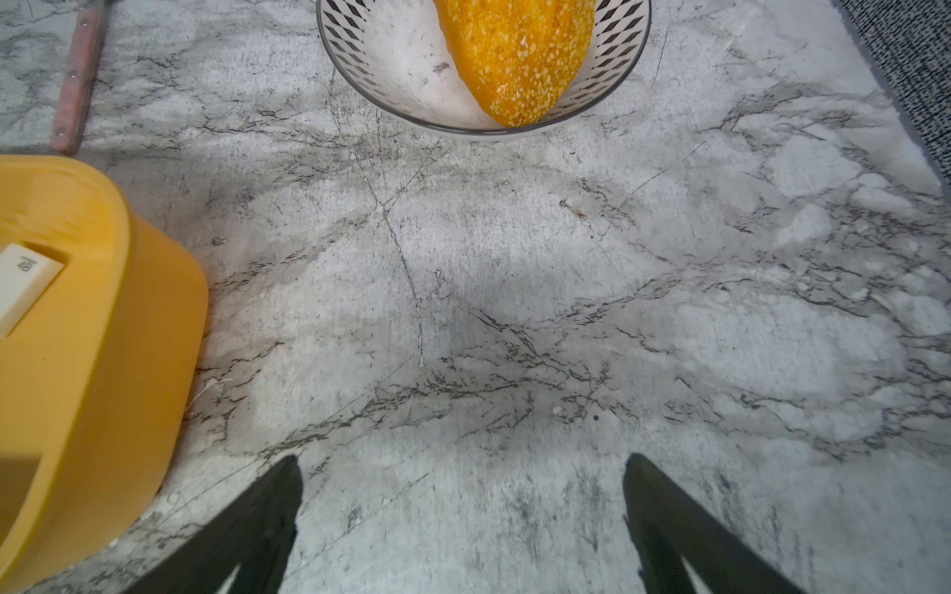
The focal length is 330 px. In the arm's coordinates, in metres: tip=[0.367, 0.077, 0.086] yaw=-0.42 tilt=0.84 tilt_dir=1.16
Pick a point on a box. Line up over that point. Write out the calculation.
Box: at (103, 319)
Where the gripper would land: (466, 457)
Error right in the image ≈ -0.131 m
Error up in the image ≈ 0.046 m
Image right, in the arm's axes = (cos(yaw), sin(yaw)) = (cos(-0.42), sin(-0.42)) = (0.913, -0.408)
Image up, in the arm's axes = (-sin(yaw), cos(yaw)) = (0.408, 0.913)
Move = error right · image right + error up · image up = -0.131 · (0.913, -0.408) + 0.046 · (0.408, 0.913) = (-0.101, 0.095) m
Target = tip + move = (0.367, 0.077) + (-0.101, 0.095) = (0.266, 0.172) m
Length of the move = √((-0.101)² + 0.095²) = 0.139 m
Lined up to begin with (within 0.02 m)? 0.139 ≥ 0.02, so no
